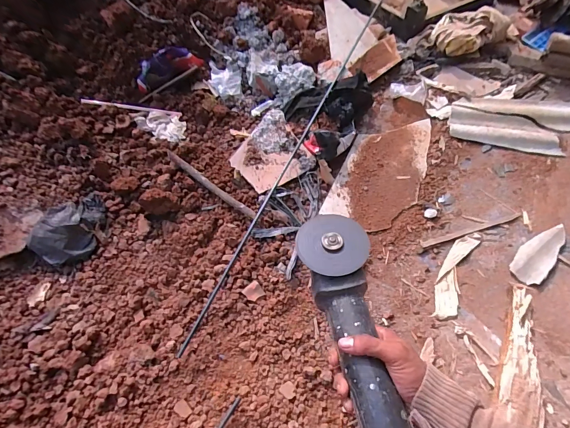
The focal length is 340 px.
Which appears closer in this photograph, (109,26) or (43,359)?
(43,359)

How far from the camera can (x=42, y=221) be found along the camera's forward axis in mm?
665

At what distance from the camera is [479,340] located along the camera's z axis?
0.599 metres

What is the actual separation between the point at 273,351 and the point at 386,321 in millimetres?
212

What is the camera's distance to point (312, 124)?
2.708 ft

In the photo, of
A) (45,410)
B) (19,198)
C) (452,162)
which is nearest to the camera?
(45,410)

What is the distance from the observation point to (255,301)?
639 millimetres

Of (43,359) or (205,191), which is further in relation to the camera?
(205,191)

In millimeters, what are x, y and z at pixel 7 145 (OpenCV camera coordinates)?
(-590, -147, 731)

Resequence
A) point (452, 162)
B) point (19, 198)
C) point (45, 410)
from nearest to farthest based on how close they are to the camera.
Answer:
point (45, 410) → point (19, 198) → point (452, 162)

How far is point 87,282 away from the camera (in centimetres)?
65.7

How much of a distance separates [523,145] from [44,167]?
108.0 centimetres

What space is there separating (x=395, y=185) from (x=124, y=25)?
773 millimetres

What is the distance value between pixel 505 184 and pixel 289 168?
0.490m

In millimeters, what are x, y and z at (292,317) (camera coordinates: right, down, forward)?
(14, 189, 631)

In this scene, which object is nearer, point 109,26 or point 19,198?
point 19,198

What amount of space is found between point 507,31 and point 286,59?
2.072ft

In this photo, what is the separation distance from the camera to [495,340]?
601 mm

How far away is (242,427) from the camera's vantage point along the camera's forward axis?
0.533 metres

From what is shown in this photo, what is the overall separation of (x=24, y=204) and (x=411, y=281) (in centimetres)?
77.9

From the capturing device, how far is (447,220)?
738mm

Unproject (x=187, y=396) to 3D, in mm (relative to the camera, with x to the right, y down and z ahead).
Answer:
(-158, 296, 559)

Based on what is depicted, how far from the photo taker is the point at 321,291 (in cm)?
44.7
